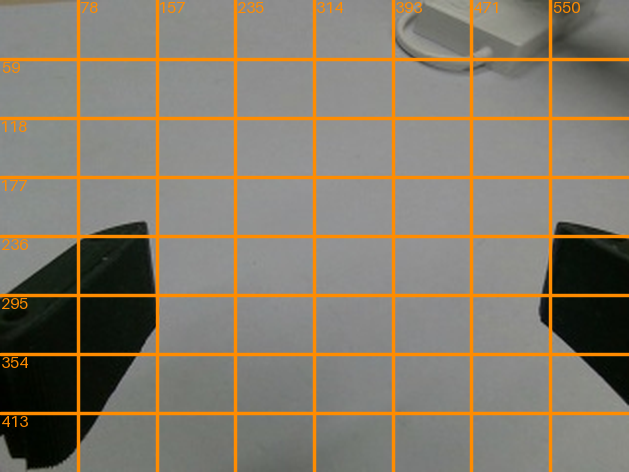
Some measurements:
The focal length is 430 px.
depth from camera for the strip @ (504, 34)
307 mm
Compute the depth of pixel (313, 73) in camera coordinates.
285 mm
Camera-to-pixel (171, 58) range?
277 mm
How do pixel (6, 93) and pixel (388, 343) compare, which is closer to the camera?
pixel (388, 343)
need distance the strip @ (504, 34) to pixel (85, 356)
339 mm
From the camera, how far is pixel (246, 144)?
231 mm
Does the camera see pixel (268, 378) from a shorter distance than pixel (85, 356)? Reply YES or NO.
NO
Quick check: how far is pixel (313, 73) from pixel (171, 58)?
92 mm
